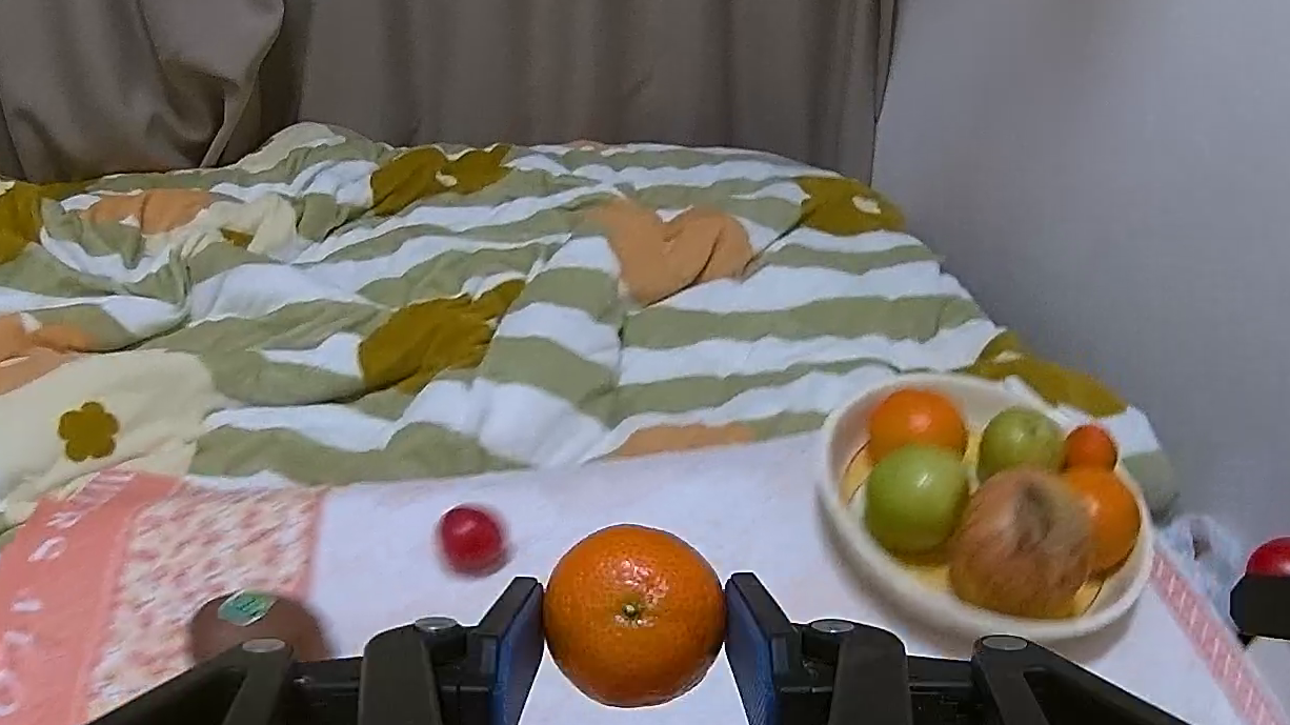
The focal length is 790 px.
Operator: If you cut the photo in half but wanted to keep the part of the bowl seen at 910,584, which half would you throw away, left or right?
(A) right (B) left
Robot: (B)
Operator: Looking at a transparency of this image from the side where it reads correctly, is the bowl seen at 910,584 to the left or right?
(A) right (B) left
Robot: (A)
